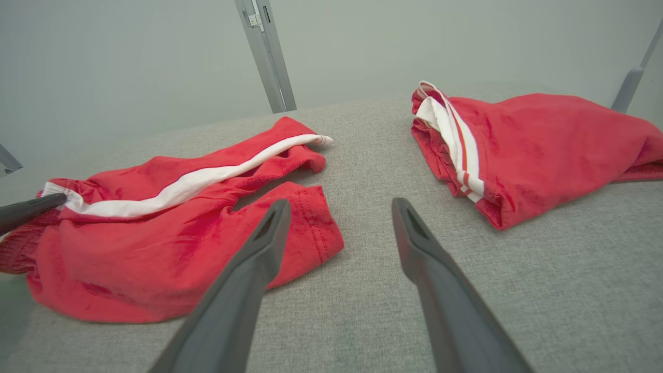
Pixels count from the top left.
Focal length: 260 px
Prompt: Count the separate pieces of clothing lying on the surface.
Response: Two

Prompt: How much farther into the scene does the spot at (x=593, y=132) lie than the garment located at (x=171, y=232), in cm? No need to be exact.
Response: 3 cm

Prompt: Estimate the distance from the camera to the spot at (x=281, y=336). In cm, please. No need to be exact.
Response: 16 cm

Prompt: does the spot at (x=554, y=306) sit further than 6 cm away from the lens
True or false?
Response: True

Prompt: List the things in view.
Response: Red garments with white trim, grey surface, dark gripper fingers, dark tool tip, pale wall, metal strips

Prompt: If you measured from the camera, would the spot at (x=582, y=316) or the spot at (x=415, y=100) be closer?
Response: The spot at (x=582, y=316)

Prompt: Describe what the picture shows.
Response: Two crumpled red garments with white trim lie on a grey fabric-like surface, with dark gripper fingers in the foreground and another dark tool tip touching the garment on the left.

